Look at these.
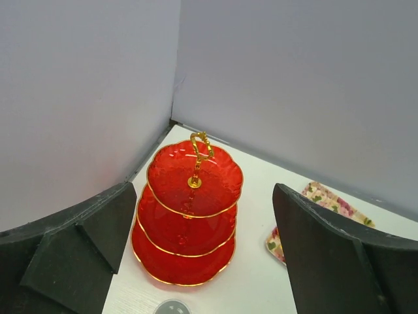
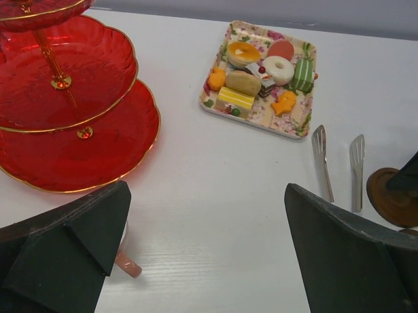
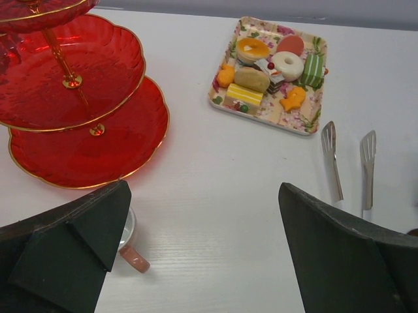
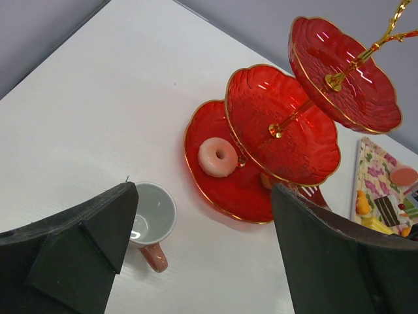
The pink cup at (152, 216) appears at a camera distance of 32 cm.
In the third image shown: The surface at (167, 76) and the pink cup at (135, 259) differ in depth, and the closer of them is the pink cup at (135, 259).
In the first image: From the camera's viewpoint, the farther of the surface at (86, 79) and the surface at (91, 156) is the surface at (91, 156).
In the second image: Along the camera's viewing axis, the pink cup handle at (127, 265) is 28 cm out.
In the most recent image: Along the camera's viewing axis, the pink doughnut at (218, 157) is 44 cm out.
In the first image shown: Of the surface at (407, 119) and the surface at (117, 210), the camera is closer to the surface at (117, 210).
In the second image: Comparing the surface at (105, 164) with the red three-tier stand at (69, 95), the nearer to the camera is the red three-tier stand at (69, 95).
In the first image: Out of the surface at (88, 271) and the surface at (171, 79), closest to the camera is the surface at (88, 271).
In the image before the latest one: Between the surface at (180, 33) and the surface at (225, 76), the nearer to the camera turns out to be the surface at (225, 76).
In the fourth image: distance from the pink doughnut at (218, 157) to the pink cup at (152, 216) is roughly 16 cm
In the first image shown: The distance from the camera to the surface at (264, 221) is 67 cm.
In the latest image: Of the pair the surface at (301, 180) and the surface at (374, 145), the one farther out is the surface at (374, 145).
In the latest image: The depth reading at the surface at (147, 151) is 41 cm.
